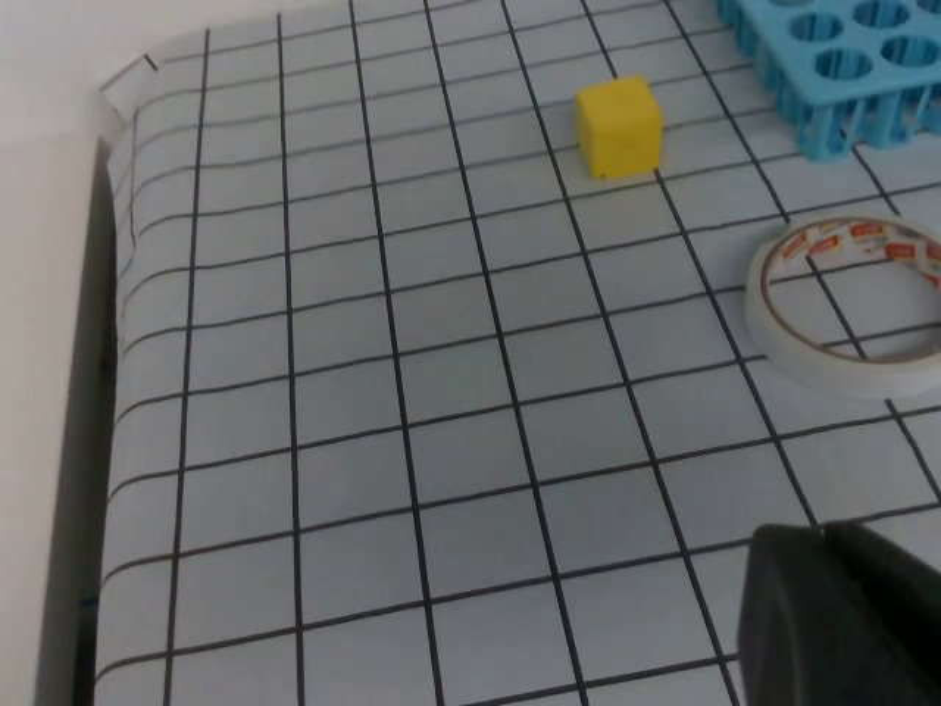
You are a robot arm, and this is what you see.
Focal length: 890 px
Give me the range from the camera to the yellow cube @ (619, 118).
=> 0.452 metres
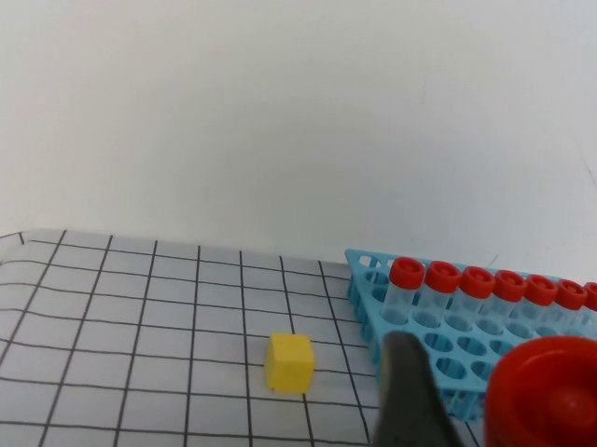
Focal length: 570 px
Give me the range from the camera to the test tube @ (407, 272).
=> 0.500 metres
